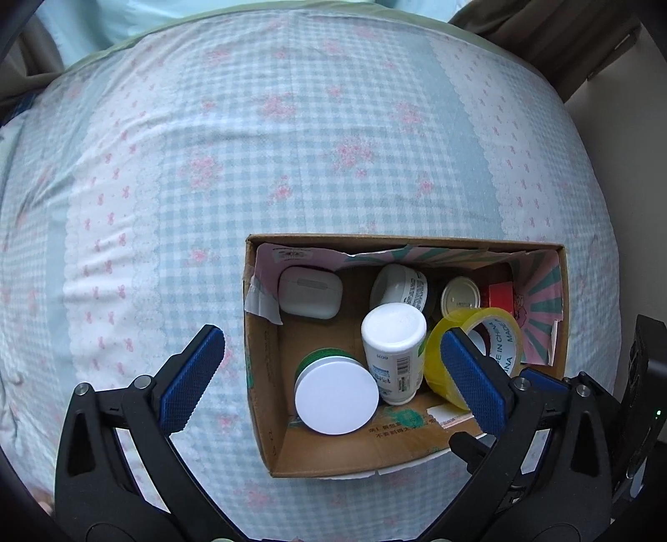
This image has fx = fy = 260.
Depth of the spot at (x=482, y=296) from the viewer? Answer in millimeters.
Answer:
245
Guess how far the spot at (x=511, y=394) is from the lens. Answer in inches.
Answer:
2.4
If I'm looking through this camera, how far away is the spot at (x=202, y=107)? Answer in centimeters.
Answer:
26.0
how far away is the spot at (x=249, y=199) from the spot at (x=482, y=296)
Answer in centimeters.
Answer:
27.0
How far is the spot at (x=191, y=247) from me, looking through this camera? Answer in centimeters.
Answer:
23.7
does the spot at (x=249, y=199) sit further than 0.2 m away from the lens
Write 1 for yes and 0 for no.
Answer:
1
